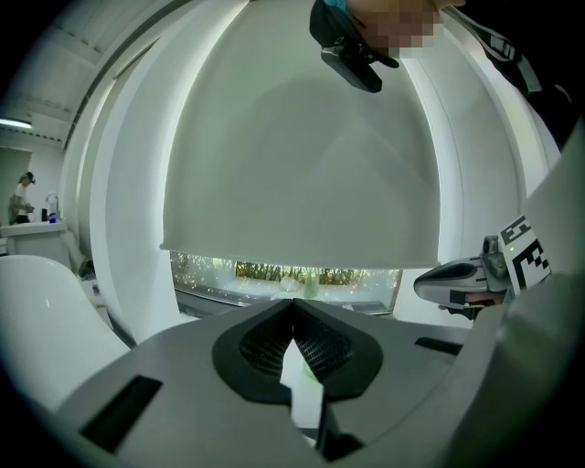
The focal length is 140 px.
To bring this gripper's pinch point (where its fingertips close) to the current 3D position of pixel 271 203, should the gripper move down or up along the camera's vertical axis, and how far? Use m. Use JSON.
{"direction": "up", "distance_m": 0.119}

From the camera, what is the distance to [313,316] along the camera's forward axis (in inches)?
3.14

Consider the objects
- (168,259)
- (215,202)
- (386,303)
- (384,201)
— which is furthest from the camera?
(386,303)

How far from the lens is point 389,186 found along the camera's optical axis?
27.7 cm

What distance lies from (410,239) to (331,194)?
0.761ft

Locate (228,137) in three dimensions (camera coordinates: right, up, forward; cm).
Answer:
(-17.8, 25.6, 30.9)

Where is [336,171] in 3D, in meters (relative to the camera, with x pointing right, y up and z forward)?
(0.096, 0.136, 0.287)

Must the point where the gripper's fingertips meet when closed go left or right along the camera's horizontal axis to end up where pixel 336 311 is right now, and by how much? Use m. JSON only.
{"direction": "right", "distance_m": 0.021}

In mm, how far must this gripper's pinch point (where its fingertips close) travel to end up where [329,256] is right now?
208

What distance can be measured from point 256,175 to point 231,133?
0.505 ft

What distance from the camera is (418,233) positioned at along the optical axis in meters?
0.28

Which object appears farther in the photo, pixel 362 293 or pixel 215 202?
pixel 362 293

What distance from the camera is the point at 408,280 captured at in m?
0.47

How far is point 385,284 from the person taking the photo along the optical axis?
0.55 m

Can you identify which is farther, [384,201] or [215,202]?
[215,202]

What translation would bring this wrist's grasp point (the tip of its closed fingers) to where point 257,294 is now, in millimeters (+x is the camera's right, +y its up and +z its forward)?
(-183, -248, 505)

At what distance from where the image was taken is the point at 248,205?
31.3cm

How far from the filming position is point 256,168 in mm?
305

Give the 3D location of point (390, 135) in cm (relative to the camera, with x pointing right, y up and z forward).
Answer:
(24.5, 24.4, 26.3)

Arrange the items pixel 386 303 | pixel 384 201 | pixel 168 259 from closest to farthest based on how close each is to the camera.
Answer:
pixel 384 201, pixel 168 259, pixel 386 303

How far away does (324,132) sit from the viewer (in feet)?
0.93

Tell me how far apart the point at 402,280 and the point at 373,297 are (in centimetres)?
16.0

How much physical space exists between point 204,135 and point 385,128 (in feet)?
1.65

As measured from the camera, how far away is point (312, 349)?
79mm

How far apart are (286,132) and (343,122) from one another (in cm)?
14.2

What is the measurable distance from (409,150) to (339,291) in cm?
60.2

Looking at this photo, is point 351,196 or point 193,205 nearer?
point 351,196
